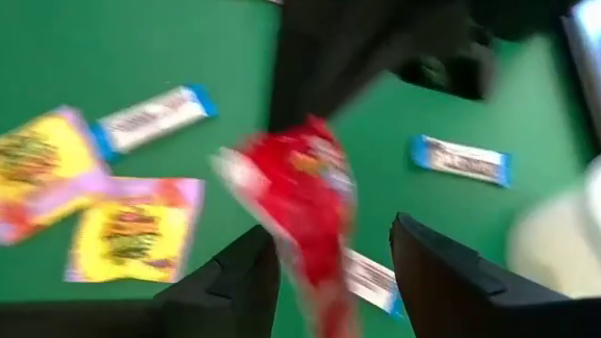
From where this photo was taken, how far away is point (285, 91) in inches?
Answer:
4.3 inches.
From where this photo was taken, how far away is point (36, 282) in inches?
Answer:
9.1 inches.
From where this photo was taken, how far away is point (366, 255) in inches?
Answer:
10.6 inches.
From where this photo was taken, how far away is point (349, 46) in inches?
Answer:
4.1 inches.
